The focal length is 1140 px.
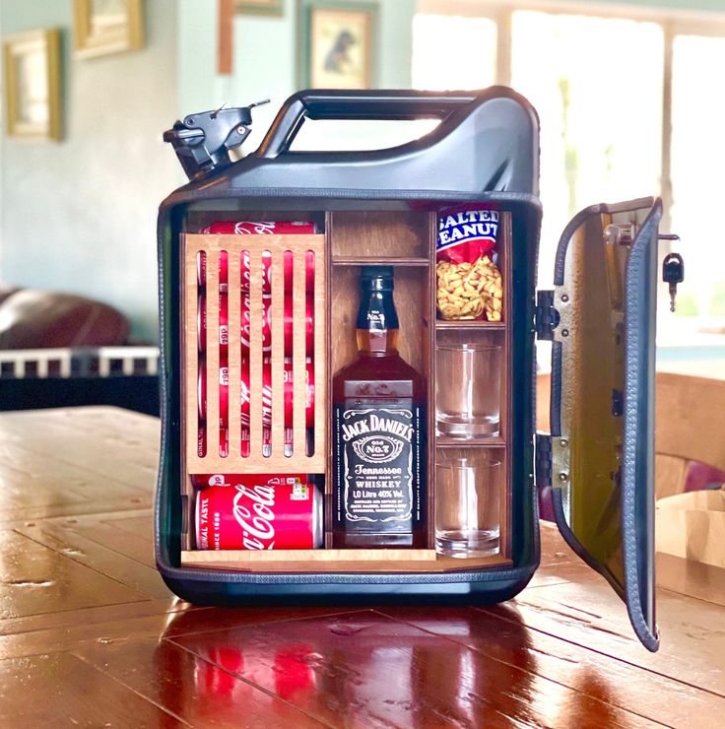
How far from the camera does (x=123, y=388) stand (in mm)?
3852

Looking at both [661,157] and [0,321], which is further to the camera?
[661,157]

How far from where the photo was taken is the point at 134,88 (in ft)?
15.2

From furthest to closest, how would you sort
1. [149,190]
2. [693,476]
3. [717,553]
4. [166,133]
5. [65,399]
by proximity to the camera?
[149,190] → [65,399] → [693,476] → [717,553] → [166,133]

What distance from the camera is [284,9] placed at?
461cm

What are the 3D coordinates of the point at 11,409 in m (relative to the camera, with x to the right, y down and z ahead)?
(-1.14, 0.15, 3.69)

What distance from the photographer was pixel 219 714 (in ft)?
1.91

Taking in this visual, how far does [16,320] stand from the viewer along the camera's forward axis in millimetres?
4500

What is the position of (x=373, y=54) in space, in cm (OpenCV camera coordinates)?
(5, -132, 484)

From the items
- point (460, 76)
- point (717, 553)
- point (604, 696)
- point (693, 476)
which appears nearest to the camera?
point (604, 696)

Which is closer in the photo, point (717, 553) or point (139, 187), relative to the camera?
point (717, 553)

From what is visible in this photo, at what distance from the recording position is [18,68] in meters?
5.61

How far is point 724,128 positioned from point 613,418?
5.88 m

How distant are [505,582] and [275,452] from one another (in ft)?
0.60

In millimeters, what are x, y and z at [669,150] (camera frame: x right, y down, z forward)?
(1622, -1133, 6020)

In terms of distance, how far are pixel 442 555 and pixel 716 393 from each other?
913mm

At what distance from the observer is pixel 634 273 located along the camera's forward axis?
26.3 inches

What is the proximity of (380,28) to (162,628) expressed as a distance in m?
4.42

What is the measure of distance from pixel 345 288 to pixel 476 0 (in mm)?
4930

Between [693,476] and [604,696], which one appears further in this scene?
[693,476]

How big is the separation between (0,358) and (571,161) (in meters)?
3.15

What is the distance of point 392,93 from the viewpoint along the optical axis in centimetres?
81

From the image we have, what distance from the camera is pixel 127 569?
0.91m
